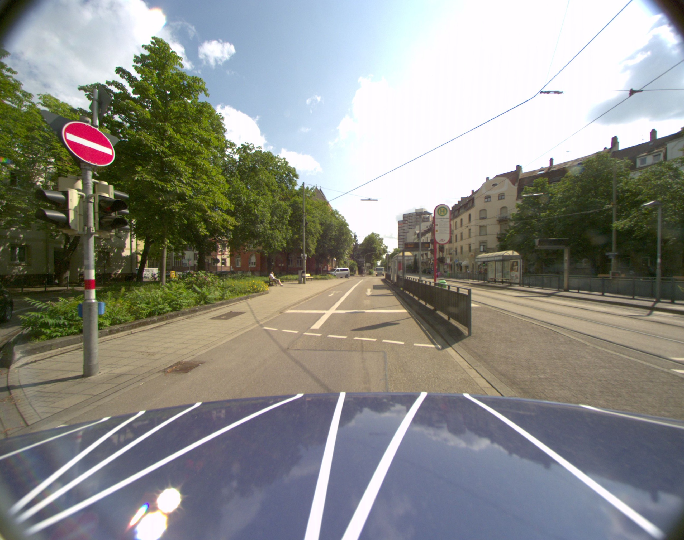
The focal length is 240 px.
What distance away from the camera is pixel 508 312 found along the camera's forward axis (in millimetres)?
8858

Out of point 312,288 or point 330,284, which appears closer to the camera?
point 312,288

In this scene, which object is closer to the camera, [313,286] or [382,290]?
[382,290]

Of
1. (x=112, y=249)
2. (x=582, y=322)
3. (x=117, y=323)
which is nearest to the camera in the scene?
(x=117, y=323)

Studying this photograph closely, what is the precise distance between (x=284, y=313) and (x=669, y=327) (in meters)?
11.8

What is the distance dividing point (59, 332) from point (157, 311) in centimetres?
218

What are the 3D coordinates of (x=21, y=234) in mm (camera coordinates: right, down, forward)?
(-26130, -3126, 19481)

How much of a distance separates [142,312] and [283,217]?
1560 cm

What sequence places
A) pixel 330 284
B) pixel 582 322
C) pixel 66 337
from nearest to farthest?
pixel 66 337 < pixel 582 322 < pixel 330 284

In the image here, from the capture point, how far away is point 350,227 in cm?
3640

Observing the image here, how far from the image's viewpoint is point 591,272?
3129 centimetres

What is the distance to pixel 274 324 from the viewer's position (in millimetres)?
7767

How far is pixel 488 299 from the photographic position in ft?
41.3

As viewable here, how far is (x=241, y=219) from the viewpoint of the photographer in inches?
728

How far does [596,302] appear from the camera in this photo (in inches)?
425

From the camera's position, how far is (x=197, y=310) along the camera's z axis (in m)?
8.54

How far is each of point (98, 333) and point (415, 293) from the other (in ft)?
36.0

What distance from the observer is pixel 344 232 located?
35.8 metres

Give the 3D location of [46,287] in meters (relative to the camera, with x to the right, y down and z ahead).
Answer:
(-25.06, 1.22, 20.27)

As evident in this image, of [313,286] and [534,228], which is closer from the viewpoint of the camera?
[313,286]

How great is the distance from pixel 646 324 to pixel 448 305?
604cm

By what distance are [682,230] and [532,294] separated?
9.98 m

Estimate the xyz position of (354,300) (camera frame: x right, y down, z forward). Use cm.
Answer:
(57, 147, 1264)
